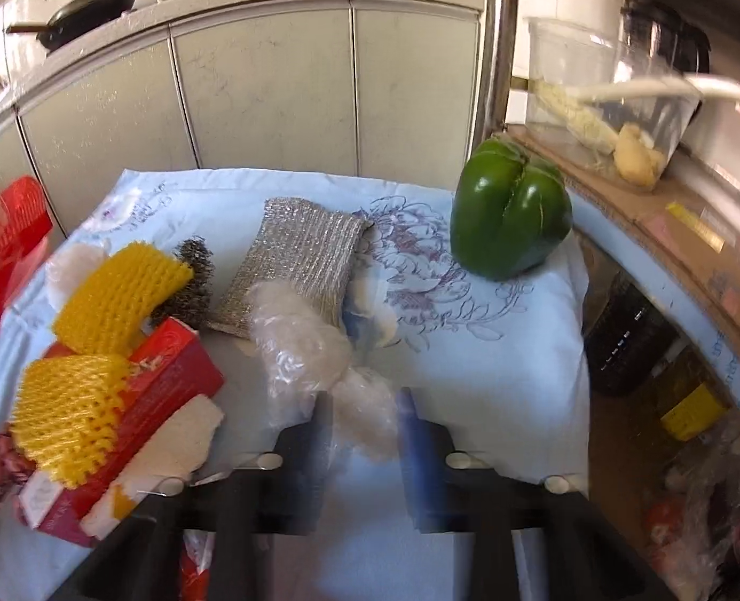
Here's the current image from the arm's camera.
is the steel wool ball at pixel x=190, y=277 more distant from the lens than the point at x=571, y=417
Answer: Yes.
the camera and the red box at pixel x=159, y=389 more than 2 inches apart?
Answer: Yes.
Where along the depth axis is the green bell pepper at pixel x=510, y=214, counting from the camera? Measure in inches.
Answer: 6.7 inches.
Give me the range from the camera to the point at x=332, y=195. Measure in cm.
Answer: 27.9 centimetres.
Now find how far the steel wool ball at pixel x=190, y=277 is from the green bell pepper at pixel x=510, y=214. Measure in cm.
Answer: 18.2 centimetres.
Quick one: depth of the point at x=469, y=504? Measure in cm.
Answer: 6.3 centimetres.
